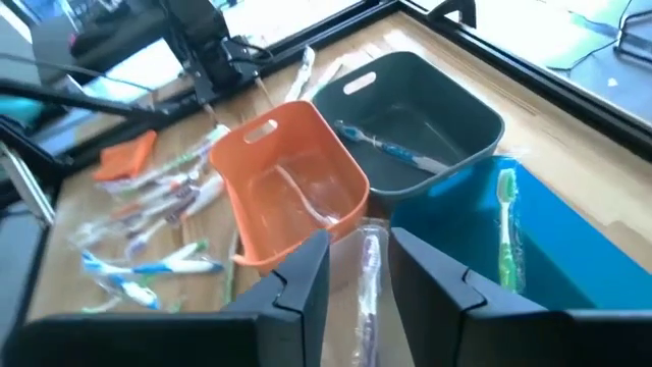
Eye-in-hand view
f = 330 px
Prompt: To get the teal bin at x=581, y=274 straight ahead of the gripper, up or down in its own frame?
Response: Down.

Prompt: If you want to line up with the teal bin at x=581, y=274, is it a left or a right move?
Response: Right.

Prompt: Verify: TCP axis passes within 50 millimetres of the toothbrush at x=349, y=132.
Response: Yes.

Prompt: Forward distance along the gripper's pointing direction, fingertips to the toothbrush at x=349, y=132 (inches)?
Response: About 13.7 inches.

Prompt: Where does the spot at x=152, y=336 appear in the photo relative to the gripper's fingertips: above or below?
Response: Below.

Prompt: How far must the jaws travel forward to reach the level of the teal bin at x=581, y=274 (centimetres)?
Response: About 13.4 centimetres.

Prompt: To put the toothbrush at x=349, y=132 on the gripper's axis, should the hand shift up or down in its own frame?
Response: Down.

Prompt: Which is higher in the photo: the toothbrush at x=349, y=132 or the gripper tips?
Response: The toothbrush at x=349, y=132.

